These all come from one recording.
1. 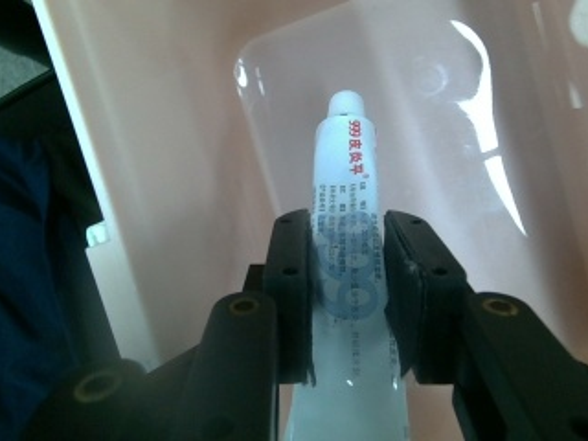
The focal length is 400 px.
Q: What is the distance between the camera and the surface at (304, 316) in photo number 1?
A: Estimated at 0.079m.
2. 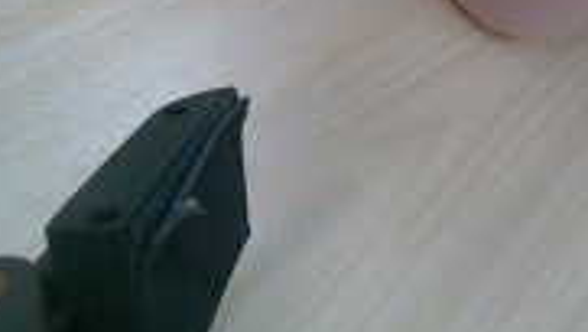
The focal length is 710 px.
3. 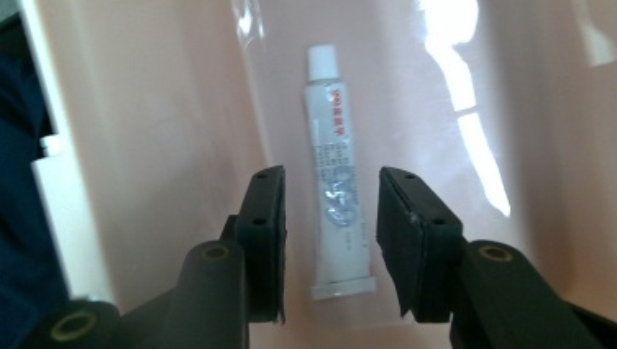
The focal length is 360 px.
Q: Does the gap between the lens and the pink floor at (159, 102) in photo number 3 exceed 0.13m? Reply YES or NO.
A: NO
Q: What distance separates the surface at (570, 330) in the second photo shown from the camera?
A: That's 0.170m.
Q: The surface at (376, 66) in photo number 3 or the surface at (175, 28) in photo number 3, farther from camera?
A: The surface at (376, 66) in photo number 3, it's more distant.
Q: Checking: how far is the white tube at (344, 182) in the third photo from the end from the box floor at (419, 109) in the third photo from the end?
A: Best guess: 0.119m.
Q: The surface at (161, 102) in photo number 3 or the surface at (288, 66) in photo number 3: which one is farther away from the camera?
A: That's the surface at (288, 66) in photo number 3.
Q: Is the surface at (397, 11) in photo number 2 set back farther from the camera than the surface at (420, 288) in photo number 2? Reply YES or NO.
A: YES
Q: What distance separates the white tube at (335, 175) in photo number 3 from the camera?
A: Close to 0.194m.
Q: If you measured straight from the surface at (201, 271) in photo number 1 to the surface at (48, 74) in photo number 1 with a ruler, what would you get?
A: That's roughly 0.407m.
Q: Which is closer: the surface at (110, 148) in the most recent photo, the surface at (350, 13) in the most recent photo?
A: It looks like the surface at (110, 148) in the most recent photo is nearer.
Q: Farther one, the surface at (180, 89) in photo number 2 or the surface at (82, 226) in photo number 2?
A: Looks like the surface at (180, 89) in photo number 2.
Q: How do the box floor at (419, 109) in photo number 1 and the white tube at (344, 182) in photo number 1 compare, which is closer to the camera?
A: Closer: the white tube
